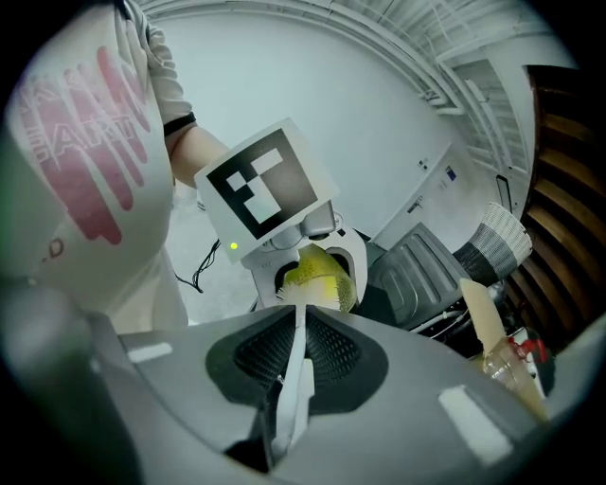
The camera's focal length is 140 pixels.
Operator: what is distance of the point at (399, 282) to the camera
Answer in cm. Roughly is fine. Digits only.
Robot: 71
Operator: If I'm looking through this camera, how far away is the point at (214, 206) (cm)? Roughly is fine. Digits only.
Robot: 8
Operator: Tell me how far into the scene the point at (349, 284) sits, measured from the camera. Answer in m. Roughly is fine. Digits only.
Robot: 0.13
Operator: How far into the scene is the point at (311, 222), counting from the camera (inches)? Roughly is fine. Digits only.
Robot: 4
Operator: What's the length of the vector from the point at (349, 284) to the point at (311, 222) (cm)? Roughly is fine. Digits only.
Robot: 8
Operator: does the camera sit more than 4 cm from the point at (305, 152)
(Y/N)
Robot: Y
